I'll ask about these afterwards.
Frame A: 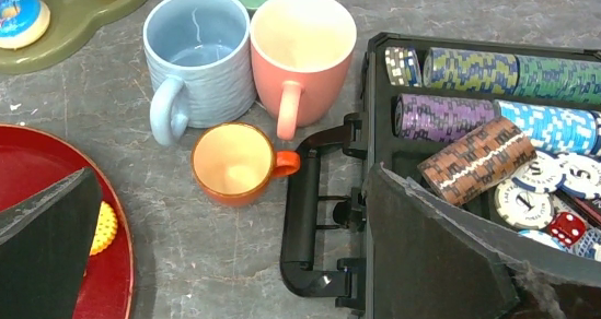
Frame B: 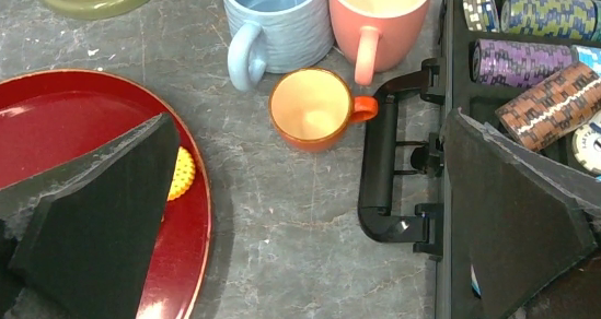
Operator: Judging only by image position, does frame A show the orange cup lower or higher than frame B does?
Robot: lower
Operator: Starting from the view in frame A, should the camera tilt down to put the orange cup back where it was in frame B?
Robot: yes
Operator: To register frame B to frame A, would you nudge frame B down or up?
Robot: down
